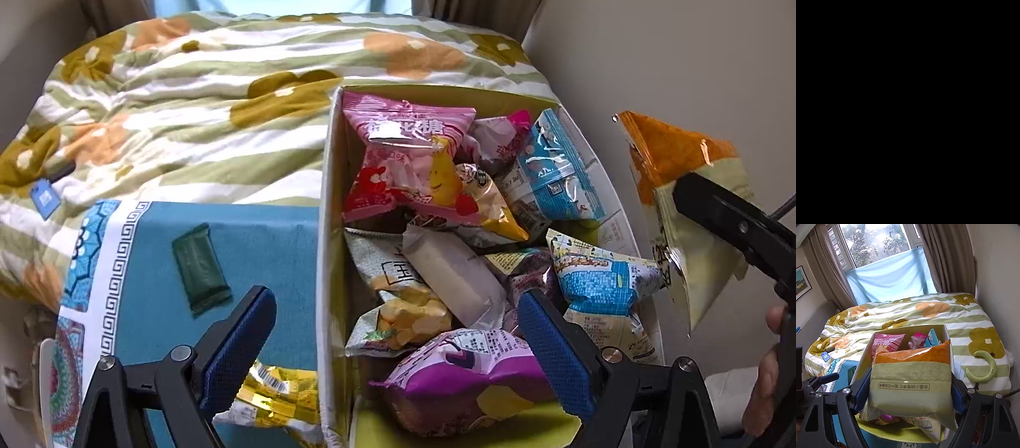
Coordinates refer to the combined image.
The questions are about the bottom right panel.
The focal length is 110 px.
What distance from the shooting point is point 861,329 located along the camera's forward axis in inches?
40.08

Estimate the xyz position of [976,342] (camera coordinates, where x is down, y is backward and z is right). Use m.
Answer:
(0.032, -0.544, 0.417)

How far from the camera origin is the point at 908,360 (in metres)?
0.096

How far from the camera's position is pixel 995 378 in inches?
14.20

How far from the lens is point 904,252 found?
3.396 ft

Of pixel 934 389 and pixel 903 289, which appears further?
pixel 903 289

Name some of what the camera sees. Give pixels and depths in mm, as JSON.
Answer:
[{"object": "box", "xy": [947, 334], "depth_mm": 262}, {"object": "floral quilt", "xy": [907, 310], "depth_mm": 957}]

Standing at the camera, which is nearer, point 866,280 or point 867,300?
point 866,280

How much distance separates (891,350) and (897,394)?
0.207 meters

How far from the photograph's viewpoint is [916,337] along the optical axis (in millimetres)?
311

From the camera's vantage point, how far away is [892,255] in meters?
1.074

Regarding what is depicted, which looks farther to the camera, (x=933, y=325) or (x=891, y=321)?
(x=891, y=321)

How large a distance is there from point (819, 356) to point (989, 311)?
1808 mm

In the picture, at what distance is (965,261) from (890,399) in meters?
1.344

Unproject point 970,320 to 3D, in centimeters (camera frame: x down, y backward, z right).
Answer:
(-12.3, -68.1, 46.2)

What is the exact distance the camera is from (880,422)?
17.6cm

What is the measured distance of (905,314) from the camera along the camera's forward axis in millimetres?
928

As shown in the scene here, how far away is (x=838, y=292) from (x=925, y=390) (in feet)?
5.670
